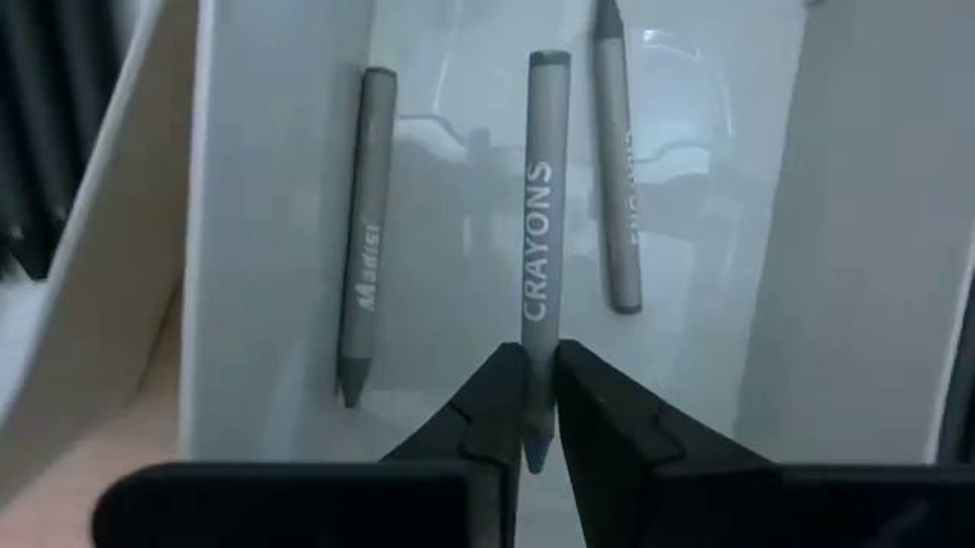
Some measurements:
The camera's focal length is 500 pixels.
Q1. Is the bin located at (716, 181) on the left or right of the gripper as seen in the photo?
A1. right

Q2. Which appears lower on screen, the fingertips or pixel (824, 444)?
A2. pixel (824, 444)

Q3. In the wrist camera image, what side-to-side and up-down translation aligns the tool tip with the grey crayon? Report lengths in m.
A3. left by 0.002 m, up by 0.029 m

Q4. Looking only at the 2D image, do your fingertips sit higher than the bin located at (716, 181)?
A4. no

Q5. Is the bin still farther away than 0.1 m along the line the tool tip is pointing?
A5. no

